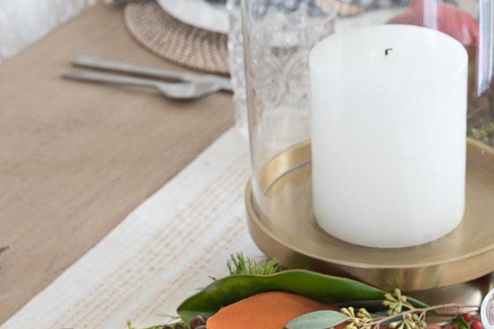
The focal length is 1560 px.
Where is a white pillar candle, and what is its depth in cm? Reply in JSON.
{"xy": [388, 134], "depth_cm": 96.7}
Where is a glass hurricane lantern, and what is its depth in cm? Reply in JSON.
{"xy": [404, 22], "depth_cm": 106.2}
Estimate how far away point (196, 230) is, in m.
1.16
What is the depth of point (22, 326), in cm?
106.2
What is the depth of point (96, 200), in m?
1.20
